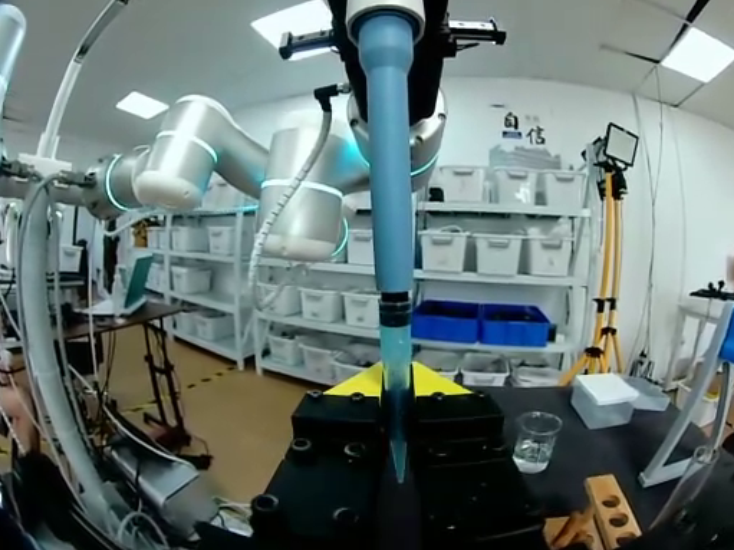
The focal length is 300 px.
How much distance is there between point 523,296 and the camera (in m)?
2.10

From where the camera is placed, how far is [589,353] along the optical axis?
1.34 meters

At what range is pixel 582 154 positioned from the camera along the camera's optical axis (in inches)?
62.98

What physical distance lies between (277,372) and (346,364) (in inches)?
29.60

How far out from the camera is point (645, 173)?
1.61 metres

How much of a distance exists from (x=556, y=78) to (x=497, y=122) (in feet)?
2.42

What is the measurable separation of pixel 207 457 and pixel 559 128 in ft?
10.63

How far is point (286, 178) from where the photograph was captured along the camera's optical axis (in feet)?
1.03

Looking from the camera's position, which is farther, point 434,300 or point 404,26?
point 434,300

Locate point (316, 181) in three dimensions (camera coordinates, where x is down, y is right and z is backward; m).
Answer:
(-0.102, -0.057, -0.322)

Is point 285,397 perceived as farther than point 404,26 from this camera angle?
Yes

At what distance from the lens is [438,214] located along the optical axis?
2.17m

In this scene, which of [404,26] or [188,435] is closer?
[404,26]

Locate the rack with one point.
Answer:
[602, 504]

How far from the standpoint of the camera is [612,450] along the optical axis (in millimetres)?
313

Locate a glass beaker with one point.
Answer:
(537, 440)

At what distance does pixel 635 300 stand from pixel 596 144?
136.7cm

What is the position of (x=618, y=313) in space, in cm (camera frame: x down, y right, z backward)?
(36.1, 199.7, -180.7)

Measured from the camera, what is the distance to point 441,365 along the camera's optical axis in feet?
6.57
